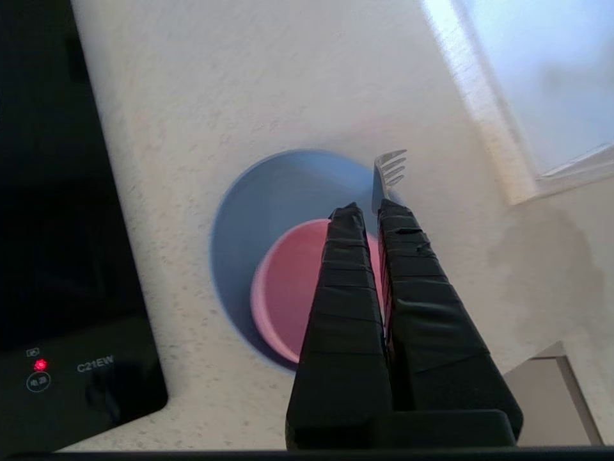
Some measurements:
**Question:** Taking 0.26 m as the threshold, is the blue plate near [261, 211] beyond it from the camera? (yes/no)
**Answer:** Yes.

**Question:** Quick check: how far is the blue plate near [261, 211] from the pink bowl near [289, 289]?
**Answer:** About 0.083 m.

**Question:** Is point [223, 432] at less than 0.15 m from the camera? (yes/no)
**Answer:** No.

**Question:** Distance from camera: which is greater, point [450, 219] or the pink bowl near [289, 289]?
**Answer:** Point [450, 219].

**Question:** Which object has the greater depth, point [540, 317] or point [288, 194]?
**Answer:** Point [540, 317].

**Question:** what is distance of point [39, 114] to the camera
**Answer:** About 0.317 m.

